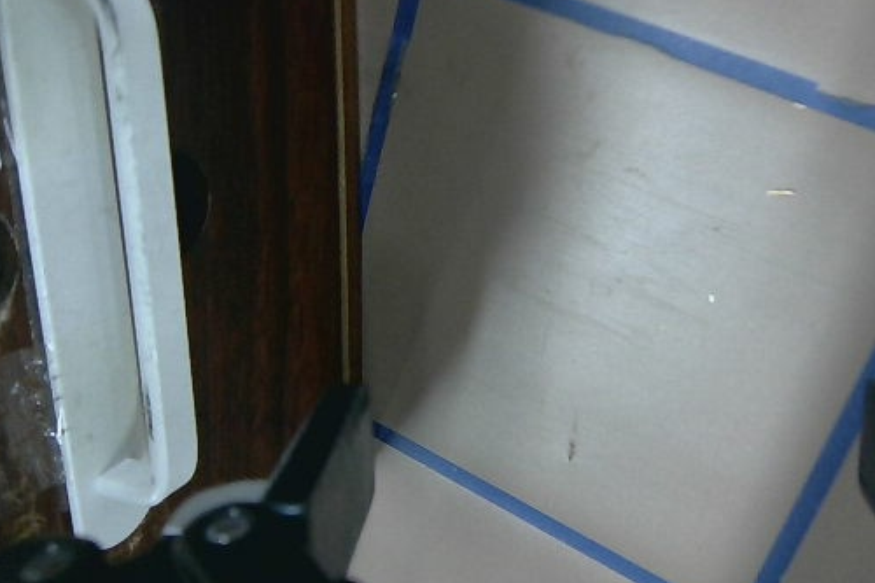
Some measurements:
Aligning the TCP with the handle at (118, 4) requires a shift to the left.
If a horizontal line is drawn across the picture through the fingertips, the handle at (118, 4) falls above it.
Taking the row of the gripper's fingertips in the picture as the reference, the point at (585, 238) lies above it.
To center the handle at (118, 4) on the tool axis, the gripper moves 124 mm left and 77 mm up.
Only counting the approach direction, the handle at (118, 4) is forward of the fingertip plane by 64 mm.
